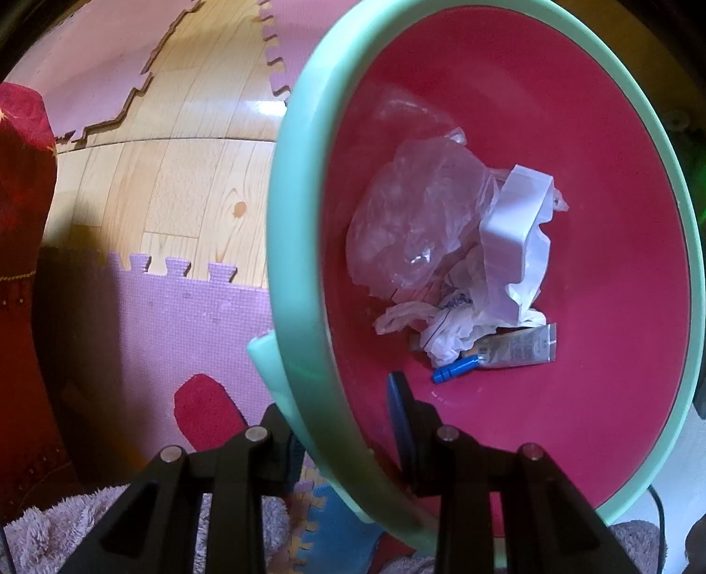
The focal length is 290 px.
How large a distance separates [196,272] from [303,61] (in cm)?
30.3

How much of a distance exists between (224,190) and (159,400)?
276mm

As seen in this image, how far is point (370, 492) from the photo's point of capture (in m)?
0.065

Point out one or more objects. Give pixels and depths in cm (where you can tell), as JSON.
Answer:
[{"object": "clear bag", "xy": [407, 224]}, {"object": "bin", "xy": [285, 247], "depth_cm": 5.8}, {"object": "small tube", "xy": [519, 350]}, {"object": "white wrapper", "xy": [514, 247]}]

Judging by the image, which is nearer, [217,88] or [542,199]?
[542,199]

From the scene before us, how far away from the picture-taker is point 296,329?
6.1cm

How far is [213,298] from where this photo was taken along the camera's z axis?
29.3 centimetres

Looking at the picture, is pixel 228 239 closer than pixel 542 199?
No

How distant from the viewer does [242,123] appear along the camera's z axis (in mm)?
289

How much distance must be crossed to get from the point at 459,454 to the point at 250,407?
0.297 m

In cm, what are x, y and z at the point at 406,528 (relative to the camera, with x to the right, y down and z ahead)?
(1.7, 7.3, 6.3)

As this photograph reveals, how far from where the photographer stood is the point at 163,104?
0.895 feet

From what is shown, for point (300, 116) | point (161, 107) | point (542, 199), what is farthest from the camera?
point (161, 107)

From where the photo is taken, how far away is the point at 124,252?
0.914 feet

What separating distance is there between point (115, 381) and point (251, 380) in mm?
216

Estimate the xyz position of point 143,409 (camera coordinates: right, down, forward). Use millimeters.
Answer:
(-286, 162, 286)

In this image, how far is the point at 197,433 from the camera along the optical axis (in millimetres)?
291

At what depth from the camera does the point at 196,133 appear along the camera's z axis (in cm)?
28.3
